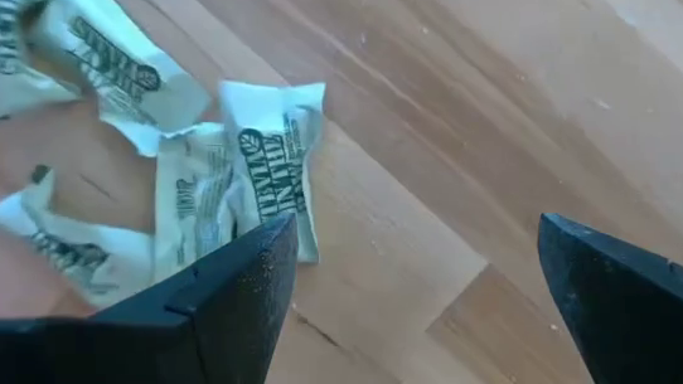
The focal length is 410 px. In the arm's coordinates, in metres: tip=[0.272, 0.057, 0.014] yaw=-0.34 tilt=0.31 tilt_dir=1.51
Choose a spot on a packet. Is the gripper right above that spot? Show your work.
Packet: pixel (85, 35)
Spot straight below the gripper: (424, 209)
Gap right in the picture ≈ -0.110 m
Gap up in the picture ≈ 0.056 m
Picture right, in the arm's axes = (cos(yaw), sin(yaw)) = (cos(-0.34), sin(-0.34)) = (0.943, -0.333)
Picture up, in the arm's axes = (-sin(yaw), cos(yaw)) = (0.333, 0.943)
Move = gap right * picture right + gap up * picture up = -0.110 * (0.943, -0.333) + 0.056 * (0.333, 0.943) = (-0.085, 0.089) m
Goal = tip + move = (0.272, 0.057) + (-0.085, 0.089) = (0.187, 0.146) m
Length of the move = sqrt((-0.085)^2 + 0.089^2) = 0.123 m
Lined up (within 0.02 m)? 0.123 >= 0.02, so no
